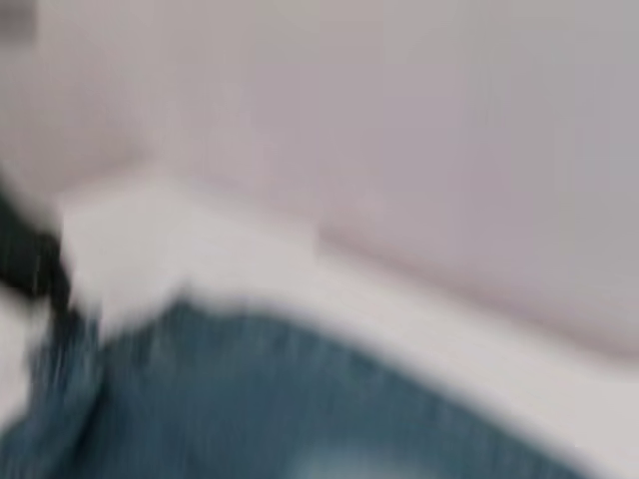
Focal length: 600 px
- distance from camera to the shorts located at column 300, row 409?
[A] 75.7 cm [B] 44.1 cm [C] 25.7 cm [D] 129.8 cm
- [B] 44.1 cm
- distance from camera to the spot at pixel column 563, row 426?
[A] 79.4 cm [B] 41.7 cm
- [B] 41.7 cm
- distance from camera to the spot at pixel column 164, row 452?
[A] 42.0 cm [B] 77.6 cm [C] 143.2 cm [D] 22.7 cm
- [A] 42.0 cm
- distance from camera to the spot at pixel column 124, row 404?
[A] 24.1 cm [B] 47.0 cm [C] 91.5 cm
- [B] 47.0 cm
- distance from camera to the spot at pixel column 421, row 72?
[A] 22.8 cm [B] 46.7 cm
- [B] 46.7 cm
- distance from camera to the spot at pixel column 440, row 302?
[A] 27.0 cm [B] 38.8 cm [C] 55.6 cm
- [C] 55.6 cm
